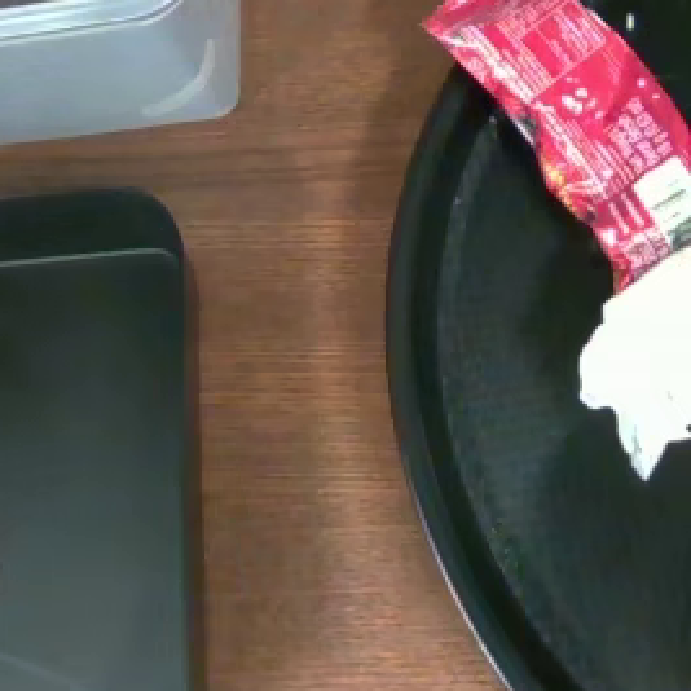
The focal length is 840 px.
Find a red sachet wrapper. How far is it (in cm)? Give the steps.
Location: (547, 58)
Endpoints: (539, 157), (652, 75)
Apparent span = √((652 - 539)² + (157 - 75)²) = 140 px
Actual span ≈ 4.5 cm
Depth = focal length · actual span / apparent span = 840 · 4.5 / 140 = 27.0 cm
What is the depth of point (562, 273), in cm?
28.7
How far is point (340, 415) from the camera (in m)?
0.280
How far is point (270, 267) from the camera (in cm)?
29.7
